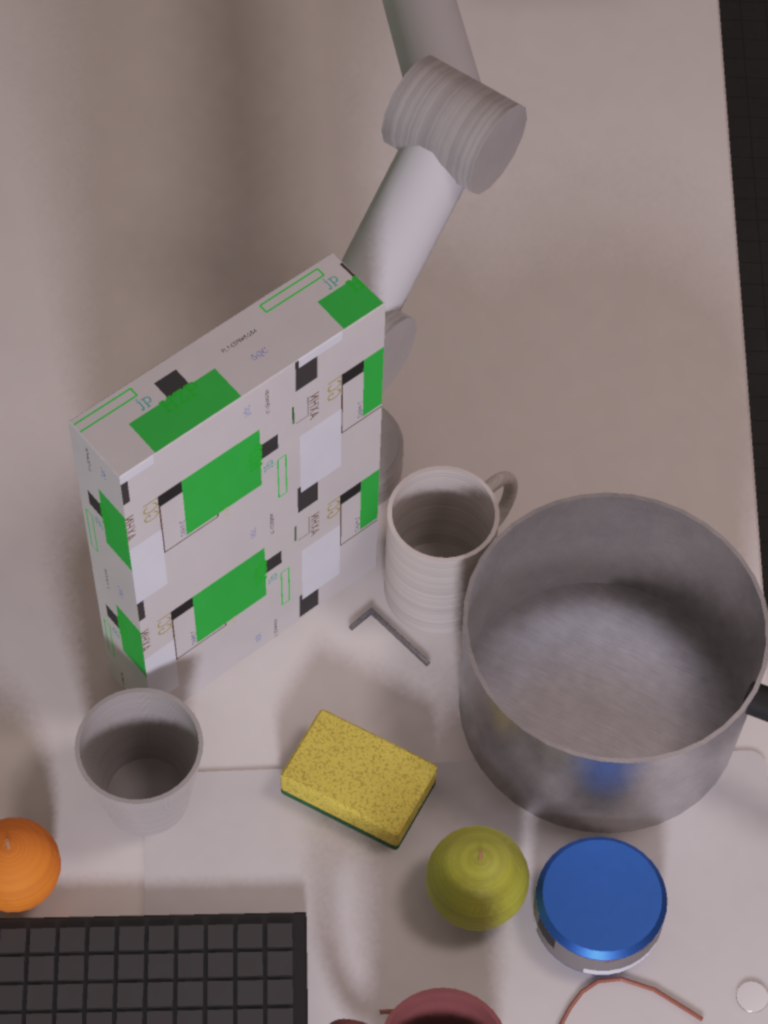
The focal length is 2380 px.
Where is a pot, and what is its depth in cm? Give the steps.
Location: (610, 660)
Edges: (613, 493), (613, 832)
Apparent size = 832 - 493 = 339 px
Real size ~ 22.6 cm
Depth = focal length * real size / apparent size = 2380 * 22.6 / 339 = 158.7 cm
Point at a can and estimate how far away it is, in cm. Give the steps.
Location: (599, 905)
Edges: (577, 970), (620, 841)
Apparent size = sqrt((620 - 577)**2 + (970 - 841)**2) = 136 px
Real size ~ 8.8 cm
Depth = focal length * real size / apparent size = 2380 * 8.8 / 136 = 154.0 cm
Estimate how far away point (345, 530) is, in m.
1.618
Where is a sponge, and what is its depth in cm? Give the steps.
Location: (358, 779)
Edges: (296, 748), (420, 809)
Apparent size = sqrt((420 - 296)**2 + (809 - 748)**2) = 138 px
Real size ~ 9.2 cm
Depth = focal length * real size / apparent size = 2380 * 9.2 / 138 = 158.7 cm
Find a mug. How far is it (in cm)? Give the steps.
Location: (440, 529)
Edges: (387, 520), (479, 557)
Apparent size = sqrt((479 - 387)**2 + (557 - 520)**2) = 99 px
Real size ~ 6.7 cm
Depth = focal length * real size / apparent size = 2380 * 6.7 / 99 = 161.1 cm
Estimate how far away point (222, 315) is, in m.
1.809
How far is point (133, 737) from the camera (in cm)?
158.8
